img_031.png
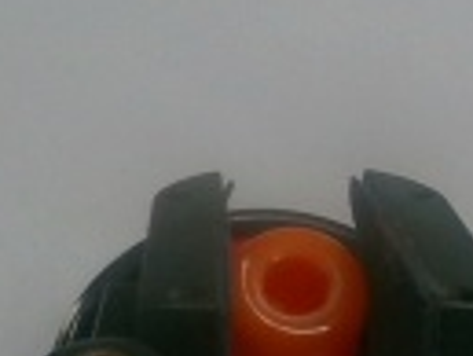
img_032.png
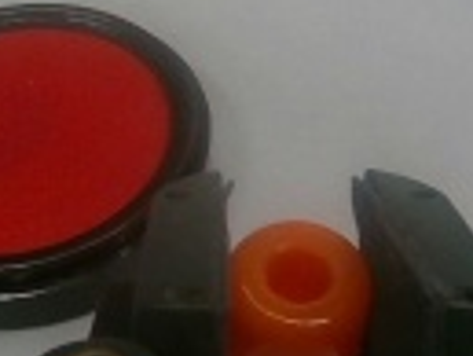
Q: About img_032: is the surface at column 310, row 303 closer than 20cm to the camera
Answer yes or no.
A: yes
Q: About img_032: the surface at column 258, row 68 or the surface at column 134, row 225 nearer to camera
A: the surface at column 134, row 225
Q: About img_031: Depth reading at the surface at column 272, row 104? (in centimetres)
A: roughly 18.3cm
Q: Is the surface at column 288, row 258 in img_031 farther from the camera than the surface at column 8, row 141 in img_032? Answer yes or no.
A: no
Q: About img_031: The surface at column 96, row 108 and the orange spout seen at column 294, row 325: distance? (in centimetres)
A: roughly 10.2cm
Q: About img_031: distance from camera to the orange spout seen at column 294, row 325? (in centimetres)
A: roughly 9.3cm
